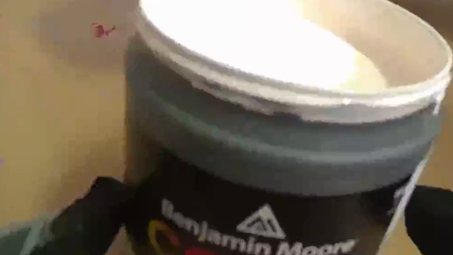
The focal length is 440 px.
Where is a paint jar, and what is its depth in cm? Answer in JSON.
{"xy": [287, 94], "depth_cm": 7.4}
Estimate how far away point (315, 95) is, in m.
0.074
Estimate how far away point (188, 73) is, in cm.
7.8
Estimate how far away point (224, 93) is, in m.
0.076
